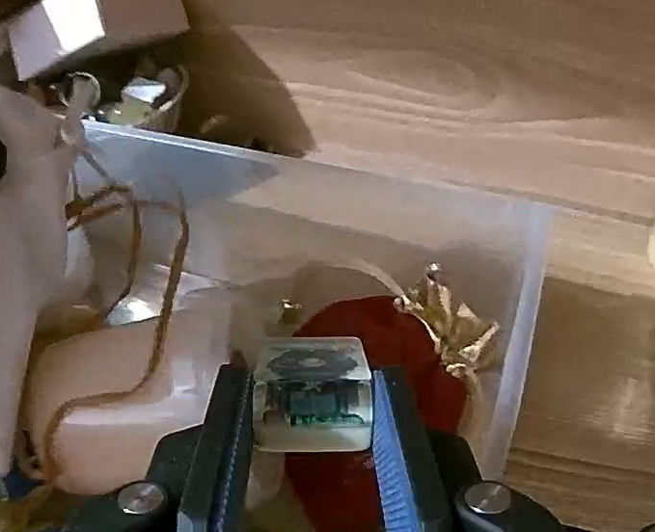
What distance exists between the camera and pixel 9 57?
0.916 ft

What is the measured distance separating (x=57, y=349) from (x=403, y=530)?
0.424 feet

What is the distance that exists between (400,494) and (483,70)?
0.785 feet

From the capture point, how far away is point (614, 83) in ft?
0.838

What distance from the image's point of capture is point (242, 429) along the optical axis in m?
0.102

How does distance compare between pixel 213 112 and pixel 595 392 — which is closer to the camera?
pixel 595 392

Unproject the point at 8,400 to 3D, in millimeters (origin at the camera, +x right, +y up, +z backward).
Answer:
(-92, -40, -152)

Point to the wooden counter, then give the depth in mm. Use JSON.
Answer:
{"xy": [509, 101], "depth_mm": 282}

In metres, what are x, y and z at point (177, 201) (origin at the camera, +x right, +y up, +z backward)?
(-0.062, 0.026, -0.240)

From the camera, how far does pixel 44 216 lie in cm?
16.0

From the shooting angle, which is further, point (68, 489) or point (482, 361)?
point (482, 361)

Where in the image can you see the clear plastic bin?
(509, 294)

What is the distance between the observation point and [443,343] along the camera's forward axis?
18.5cm

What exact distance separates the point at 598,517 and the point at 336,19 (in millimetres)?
254

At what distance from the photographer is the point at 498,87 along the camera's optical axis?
280 mm

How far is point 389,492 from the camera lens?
0.096 meters

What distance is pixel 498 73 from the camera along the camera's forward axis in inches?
10.83

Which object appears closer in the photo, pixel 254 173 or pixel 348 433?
pixel 348 433

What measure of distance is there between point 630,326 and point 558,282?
0.041 metres
